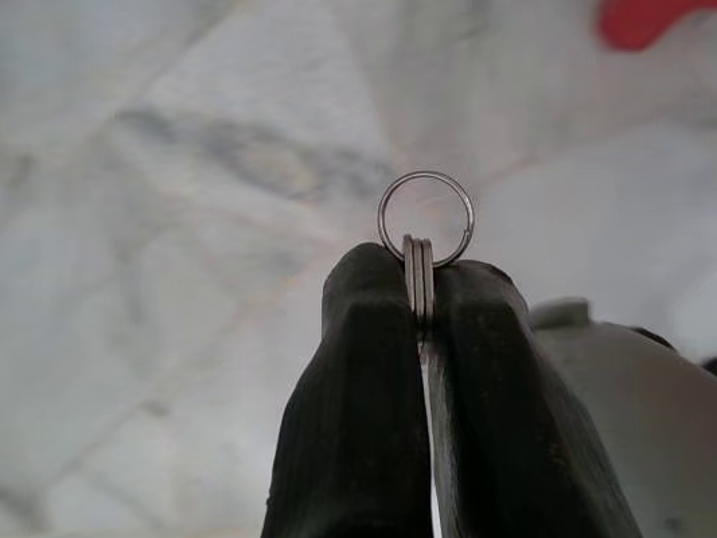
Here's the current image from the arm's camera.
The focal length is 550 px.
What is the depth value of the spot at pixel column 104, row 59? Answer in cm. I'd estimate 80.2 centimetres.
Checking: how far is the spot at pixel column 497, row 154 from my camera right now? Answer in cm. Roughly 64.9 centimetres.
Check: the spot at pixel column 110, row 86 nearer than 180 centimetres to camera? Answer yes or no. yes
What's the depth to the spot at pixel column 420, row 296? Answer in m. Roughly 0.082 metres.
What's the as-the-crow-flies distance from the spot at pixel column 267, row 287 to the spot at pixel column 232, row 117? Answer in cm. Looks like 22.5 centimetres.
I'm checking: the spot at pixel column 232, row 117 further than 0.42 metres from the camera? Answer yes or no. yes
